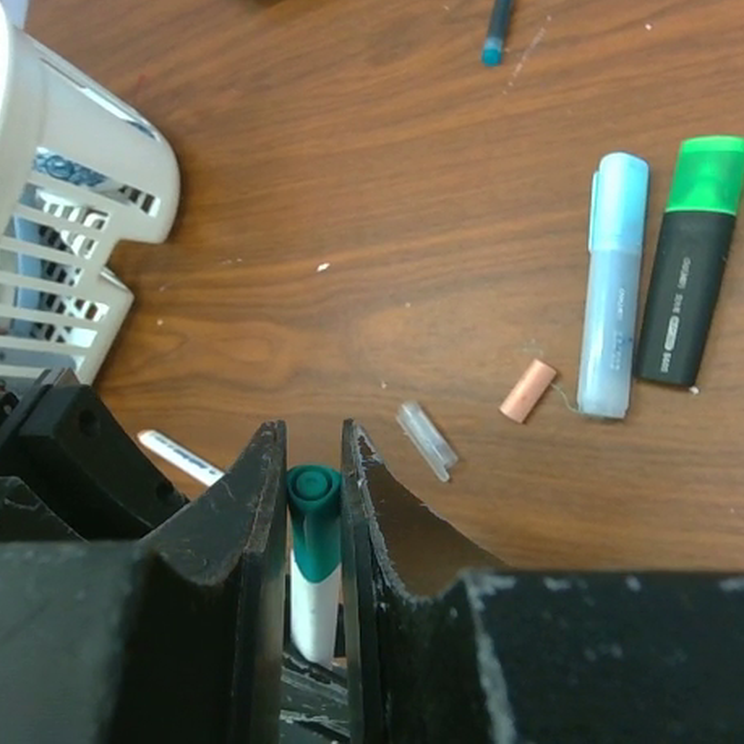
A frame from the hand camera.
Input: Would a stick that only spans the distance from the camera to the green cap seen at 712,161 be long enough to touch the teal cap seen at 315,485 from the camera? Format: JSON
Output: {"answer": "yes"}
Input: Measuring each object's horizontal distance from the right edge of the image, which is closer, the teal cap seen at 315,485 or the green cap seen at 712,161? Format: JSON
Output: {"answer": "the green cap"}
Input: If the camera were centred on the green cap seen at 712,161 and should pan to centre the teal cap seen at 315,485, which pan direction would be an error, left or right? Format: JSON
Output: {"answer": "right"}
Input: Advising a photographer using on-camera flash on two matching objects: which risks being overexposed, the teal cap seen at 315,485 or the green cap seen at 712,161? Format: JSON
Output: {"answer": "the teal cap"}
